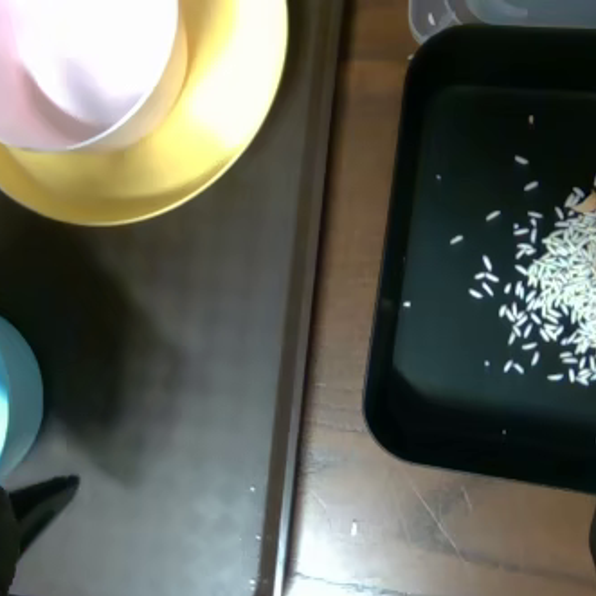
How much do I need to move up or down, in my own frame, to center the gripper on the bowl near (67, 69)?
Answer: Up 6.5 cm
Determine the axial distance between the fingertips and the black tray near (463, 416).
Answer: Approximately 16.6 cm
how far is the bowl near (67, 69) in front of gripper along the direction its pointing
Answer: Approximately 26.2 cm
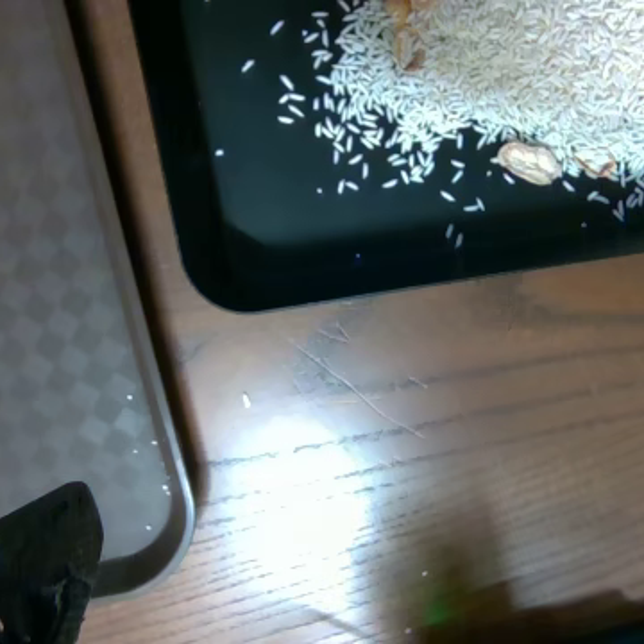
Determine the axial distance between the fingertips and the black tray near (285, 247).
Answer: Approximately 18.1 cm
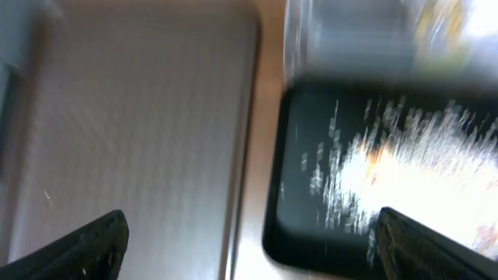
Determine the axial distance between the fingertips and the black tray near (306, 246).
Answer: Approximately 12.6 cm
